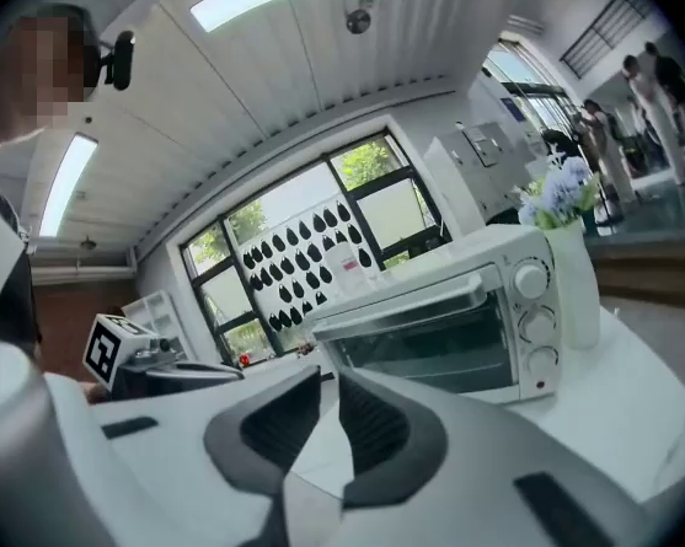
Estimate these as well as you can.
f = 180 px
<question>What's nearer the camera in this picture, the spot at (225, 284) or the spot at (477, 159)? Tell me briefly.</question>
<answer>The spot at (477, 159), by the look of it.</answer>
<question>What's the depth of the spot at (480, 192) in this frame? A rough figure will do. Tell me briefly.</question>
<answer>1.4 metres, roughly.</answer>
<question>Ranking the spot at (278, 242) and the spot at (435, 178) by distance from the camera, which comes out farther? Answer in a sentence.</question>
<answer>My answer is the spot at (278, 242).</answer>
